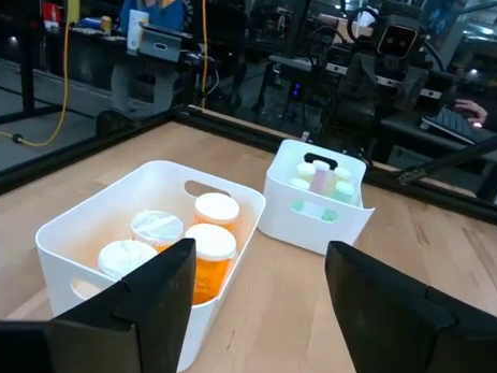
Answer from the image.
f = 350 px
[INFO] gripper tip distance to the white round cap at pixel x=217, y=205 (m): 0.253
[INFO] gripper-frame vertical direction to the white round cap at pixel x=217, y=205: down
